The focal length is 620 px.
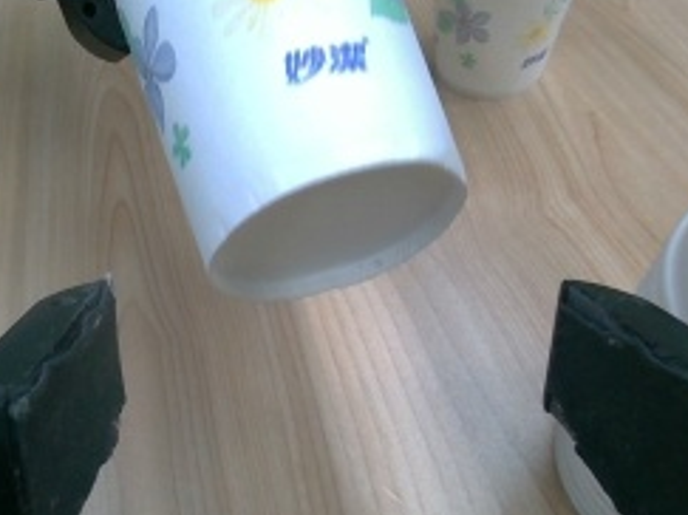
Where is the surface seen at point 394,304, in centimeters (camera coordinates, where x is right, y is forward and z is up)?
(1.9, 24.2, -1.8)

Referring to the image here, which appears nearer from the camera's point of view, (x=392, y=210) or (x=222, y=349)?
(x=392, y=210)

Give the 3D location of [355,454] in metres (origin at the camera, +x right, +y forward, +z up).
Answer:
(0.003, 0.206, -0.067)

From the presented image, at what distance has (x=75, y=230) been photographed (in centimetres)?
27.4

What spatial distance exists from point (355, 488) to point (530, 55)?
0.681 feet

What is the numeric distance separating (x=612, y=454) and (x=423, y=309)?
0.511 ft

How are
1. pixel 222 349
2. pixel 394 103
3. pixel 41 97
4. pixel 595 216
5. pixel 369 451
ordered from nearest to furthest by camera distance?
pixel 394 103, pixel 369 451, pixel 222 349, pixel 595 216, pixel 41 97

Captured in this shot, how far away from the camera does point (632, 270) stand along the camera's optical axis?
0.247 metres

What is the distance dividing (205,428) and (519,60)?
0.701 ft

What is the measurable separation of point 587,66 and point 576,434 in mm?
273

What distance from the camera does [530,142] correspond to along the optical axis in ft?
0.958

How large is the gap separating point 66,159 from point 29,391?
270 mm

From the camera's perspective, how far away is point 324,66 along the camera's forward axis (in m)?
0.100

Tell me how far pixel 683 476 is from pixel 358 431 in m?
0.148

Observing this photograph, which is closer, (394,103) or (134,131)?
(394,103)

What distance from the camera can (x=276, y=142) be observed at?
0.322 ft

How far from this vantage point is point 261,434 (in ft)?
0.693

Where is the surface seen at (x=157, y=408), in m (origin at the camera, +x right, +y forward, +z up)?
(-0.069, 0.218, -0.056)

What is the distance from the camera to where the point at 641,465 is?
3.09 inches

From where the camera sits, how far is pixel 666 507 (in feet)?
0.243

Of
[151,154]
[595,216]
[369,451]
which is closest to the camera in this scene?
[369,451]

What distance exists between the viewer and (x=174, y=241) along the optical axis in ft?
0.872

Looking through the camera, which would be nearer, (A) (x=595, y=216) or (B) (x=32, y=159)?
(A) (x=595, y=216)
